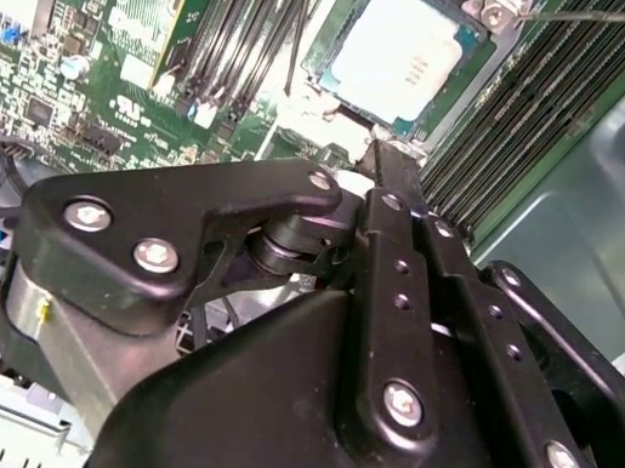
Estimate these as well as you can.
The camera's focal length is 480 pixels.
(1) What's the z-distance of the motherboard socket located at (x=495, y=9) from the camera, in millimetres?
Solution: approx. 186 millimetres
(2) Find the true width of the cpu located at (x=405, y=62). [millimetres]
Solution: approx. 45 millimetres
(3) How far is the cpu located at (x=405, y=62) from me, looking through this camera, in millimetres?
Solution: approx. 198 millimetres
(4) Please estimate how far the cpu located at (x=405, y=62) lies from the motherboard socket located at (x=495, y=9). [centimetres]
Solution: approx. 4.0 centimetres
